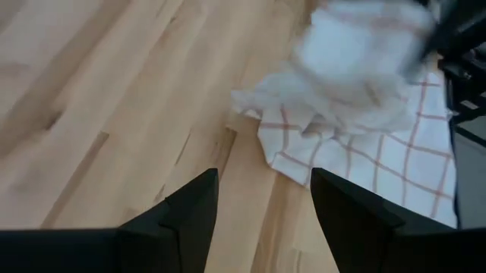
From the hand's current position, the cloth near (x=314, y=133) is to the right.
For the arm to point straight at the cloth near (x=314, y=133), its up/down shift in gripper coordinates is 60mm down.
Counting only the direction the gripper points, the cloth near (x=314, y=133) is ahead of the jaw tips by 250mm.
